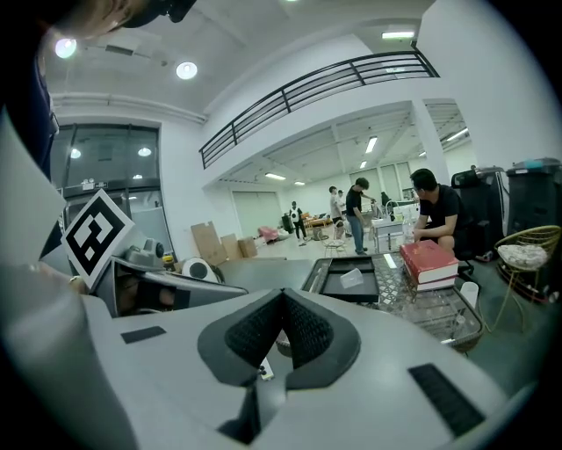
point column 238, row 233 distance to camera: 15.3 feet
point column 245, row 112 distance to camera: 8.6 feet
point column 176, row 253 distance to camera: 9.4 feet
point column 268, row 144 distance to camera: 7.8 feet
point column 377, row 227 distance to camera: 6.1 feet
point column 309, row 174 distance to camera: 18.3 feet
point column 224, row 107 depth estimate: 9.9 feet
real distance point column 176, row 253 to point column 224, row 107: 14.3 feet
